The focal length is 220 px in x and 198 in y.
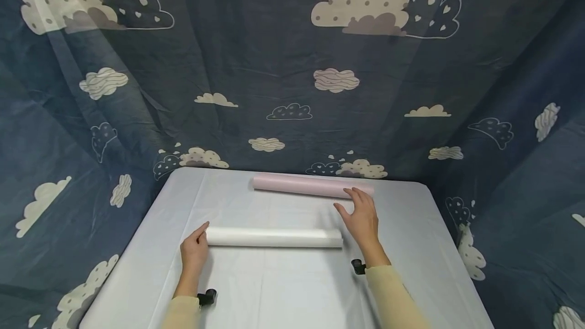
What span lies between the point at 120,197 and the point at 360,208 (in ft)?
2.114

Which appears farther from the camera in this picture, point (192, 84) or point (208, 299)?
point (192, 84)

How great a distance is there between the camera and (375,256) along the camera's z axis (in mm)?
492

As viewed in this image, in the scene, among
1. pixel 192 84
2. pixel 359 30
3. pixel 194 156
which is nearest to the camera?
pixel 359 30

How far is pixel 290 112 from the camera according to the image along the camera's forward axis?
26.12 inches

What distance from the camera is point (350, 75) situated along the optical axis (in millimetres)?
562

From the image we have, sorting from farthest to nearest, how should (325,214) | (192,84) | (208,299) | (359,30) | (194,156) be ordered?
(194,156) → (325,214) → (192,84) → (208,299) → (359,30)

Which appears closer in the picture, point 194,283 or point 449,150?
point 194,283

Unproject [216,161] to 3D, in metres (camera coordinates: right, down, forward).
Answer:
(-0.267, -0.014, 0.866)

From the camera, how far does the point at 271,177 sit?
2.638 feet

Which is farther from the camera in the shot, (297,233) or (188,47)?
(297,233)

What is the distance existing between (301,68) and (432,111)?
398 mm

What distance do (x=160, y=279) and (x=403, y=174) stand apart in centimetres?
87.4

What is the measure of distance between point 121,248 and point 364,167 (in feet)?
2.719

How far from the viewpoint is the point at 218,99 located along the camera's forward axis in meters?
0.649

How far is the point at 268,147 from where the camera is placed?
780 millimetres

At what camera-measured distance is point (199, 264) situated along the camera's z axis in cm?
54.6

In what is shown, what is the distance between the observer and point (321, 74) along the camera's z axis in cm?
57.2

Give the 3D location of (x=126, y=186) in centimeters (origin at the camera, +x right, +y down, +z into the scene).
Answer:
(-45.4, 7.2, 63.7)

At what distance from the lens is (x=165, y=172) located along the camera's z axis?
2.833ft

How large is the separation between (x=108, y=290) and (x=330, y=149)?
77.3 cm

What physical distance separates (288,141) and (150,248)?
0.558m

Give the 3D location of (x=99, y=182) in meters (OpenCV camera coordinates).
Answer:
(-0.446, 0.050, 0.535)
